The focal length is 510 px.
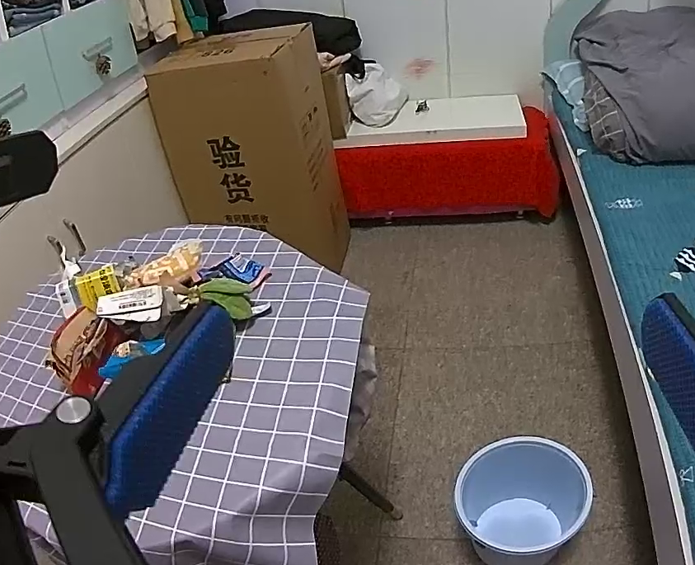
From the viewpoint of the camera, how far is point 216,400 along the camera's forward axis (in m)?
0.56

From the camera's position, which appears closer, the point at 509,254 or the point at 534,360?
the point at 534,360

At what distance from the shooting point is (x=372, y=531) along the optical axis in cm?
108.3

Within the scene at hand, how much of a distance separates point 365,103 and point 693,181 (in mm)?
1139

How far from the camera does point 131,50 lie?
136.6 cm

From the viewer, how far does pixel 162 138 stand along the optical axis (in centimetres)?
143.6

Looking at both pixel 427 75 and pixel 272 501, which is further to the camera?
pixel 427 75

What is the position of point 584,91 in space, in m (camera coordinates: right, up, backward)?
(0.741, 0.580, -1.384)

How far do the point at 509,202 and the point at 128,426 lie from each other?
1.80 m

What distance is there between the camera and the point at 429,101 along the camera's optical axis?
1.88m

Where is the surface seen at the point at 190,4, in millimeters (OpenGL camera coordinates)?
(-541, 843, -1398)

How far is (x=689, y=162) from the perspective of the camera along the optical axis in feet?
3.86

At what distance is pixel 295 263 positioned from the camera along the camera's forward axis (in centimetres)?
72.7

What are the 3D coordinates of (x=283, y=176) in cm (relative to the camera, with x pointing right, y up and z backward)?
(-18.9, 29.9, -144.8)

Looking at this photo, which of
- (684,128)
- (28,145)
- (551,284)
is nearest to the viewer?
(28,145)

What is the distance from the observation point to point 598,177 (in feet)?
4.03

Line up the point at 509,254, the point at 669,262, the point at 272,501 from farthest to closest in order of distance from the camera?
the point at 509,254 → the point at 669,262 → the point at 272,501

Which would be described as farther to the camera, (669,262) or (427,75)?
(427,75)

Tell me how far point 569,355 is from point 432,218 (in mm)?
828

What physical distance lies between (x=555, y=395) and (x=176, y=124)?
130.0cm

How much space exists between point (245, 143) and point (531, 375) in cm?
102.2

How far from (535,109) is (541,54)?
230 mm

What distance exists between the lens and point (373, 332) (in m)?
1.56
